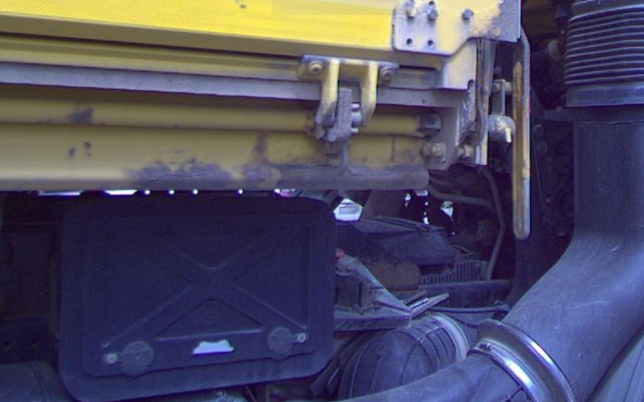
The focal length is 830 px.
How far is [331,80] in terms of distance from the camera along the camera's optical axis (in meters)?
1.22

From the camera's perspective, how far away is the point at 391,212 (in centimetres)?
328

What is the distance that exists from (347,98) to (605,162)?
85 cm

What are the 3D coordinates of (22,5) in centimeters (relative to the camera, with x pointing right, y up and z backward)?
(-44, 28, -128)

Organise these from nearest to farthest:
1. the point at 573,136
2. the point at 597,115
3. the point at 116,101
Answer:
the point at 116,101, the point at 597,115, the point at 573,136

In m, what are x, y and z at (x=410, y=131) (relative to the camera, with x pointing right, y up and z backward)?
(0.30, 0.22, -2.74)

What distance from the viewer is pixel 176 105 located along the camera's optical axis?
1105 mm

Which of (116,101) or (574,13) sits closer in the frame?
(116,101)

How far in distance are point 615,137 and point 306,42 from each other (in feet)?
2.13

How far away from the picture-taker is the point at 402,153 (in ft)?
9.68

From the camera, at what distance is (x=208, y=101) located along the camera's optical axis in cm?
117

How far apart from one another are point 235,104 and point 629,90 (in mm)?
792

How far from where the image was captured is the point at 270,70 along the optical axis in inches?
43.7

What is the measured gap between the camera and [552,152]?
74.0 inches

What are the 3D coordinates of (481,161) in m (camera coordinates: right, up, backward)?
(0.49, 0.12, -2.51)

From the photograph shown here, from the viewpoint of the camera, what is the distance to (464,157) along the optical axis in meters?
2.66

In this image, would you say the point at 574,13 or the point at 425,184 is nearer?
the point at 574,13

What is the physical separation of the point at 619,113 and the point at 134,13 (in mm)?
918

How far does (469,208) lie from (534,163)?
625 mm

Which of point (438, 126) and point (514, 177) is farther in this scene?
point (438, 126)

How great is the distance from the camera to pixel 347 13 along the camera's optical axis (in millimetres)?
1481

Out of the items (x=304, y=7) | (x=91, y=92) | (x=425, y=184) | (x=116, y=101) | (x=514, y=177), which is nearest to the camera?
(x=116, y=101)

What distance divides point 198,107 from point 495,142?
1.39 m
